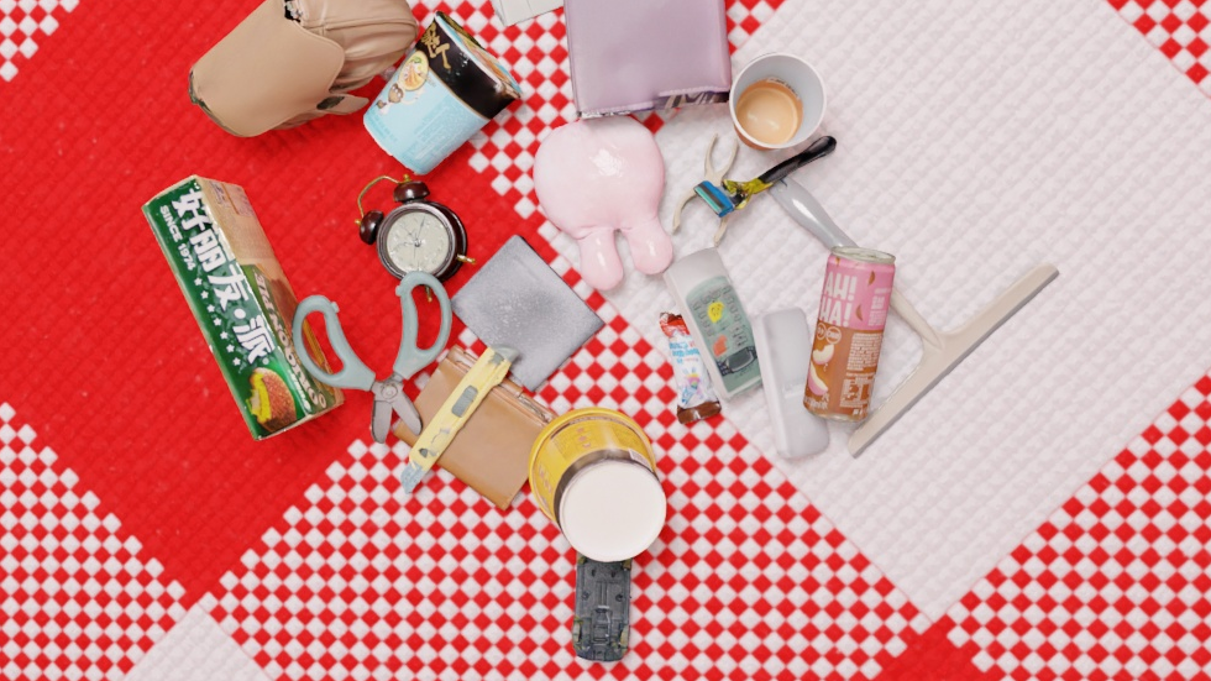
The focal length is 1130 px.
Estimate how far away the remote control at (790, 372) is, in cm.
103.0
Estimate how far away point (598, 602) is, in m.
1.044
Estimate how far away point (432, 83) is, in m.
0.977
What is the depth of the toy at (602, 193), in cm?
103.6
